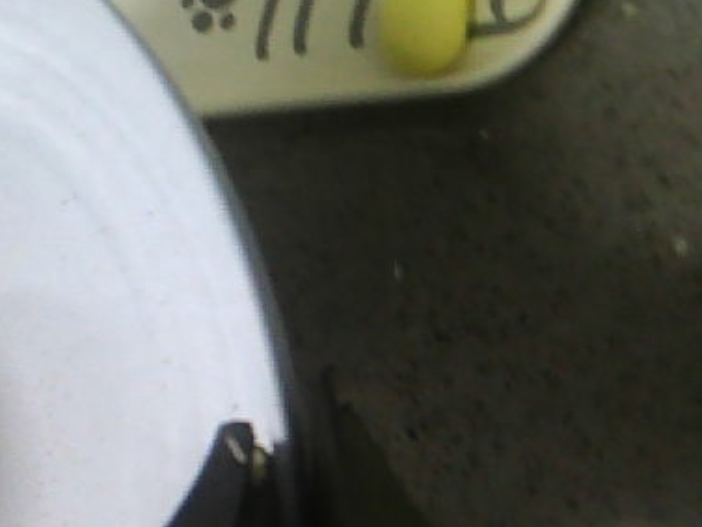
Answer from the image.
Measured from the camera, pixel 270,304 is 0.105 meters away.
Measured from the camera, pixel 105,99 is 0.138 meters away.
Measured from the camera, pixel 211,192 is 0.113 meters away.
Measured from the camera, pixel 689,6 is 0.210 meters away.
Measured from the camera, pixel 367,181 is 0.237 meters away.
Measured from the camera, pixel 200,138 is 0.119 meters away.
